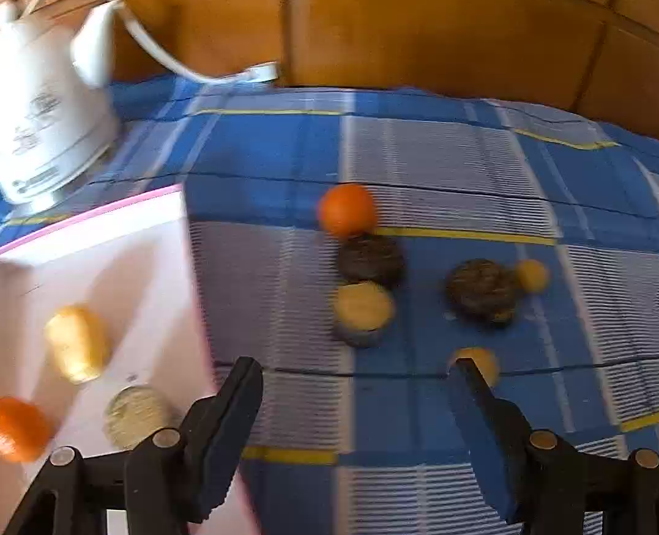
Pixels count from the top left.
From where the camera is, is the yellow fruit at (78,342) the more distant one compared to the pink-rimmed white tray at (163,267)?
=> Nope
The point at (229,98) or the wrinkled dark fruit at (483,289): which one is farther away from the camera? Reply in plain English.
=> The point at (229,98) sits farther back.
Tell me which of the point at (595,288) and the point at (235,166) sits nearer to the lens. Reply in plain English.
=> The closer one is the point at (595,288).
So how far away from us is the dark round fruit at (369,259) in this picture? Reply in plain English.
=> Maybe 22.3cm.
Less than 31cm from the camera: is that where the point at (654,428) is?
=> Yep
